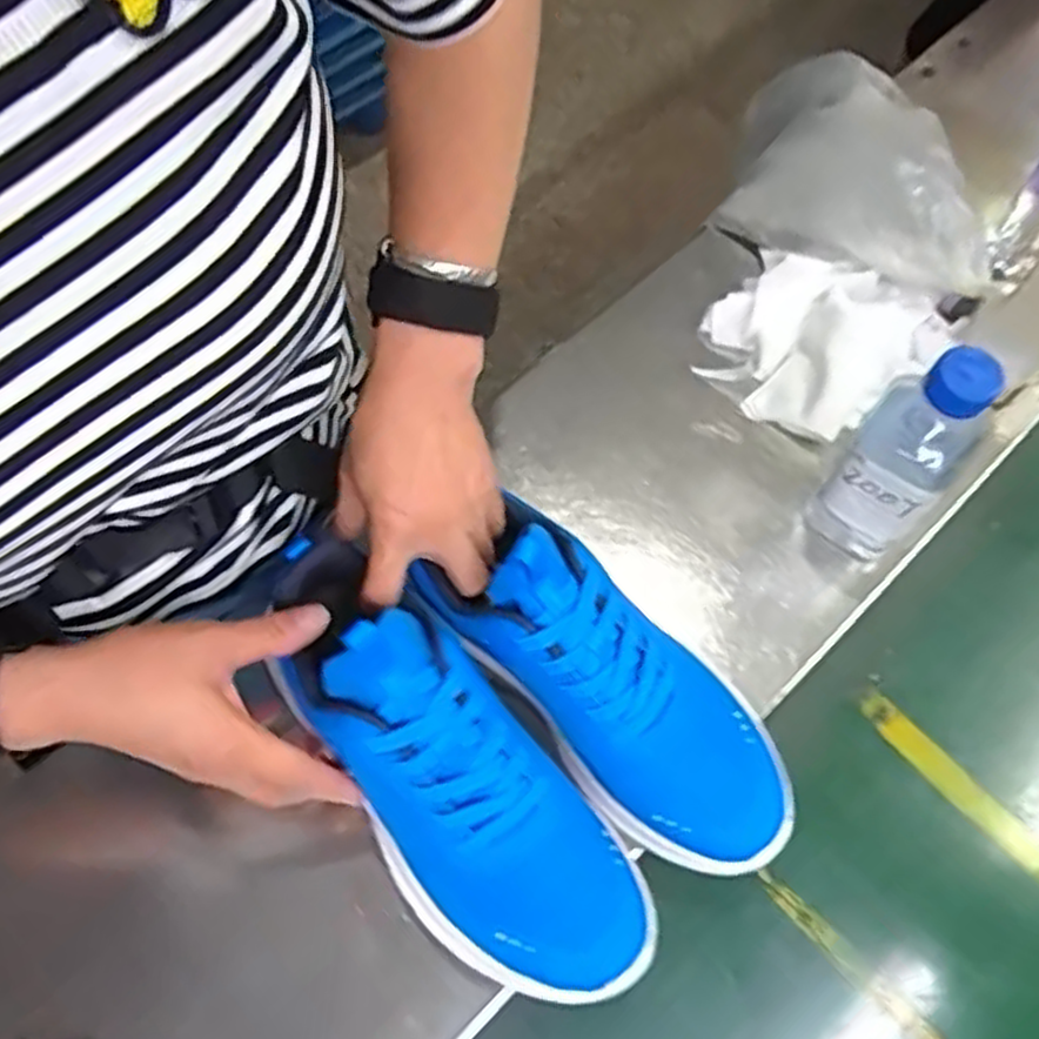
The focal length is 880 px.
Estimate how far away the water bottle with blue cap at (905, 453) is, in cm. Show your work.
Endpoints: (979, 348), (839, 547)
Actual size ≈ 13.7 cm
Size in the image = √((979 − 839)² + (547 − 348)²) = 243 px
Distance = focal length × actual size / size in the image = 880 × 13.7 / 243 = 49.6 cm
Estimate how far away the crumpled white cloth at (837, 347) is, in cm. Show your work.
Endpoints: (692, 370), (950, 335)
Actual size ≈ 17.9 cm
Size in the image = √((950 − 692)² + (370 − 335)²) = 260 px
Distance = focal length × actual size / size in the image = 880 × 17.9 / 260 = 60.6 cm
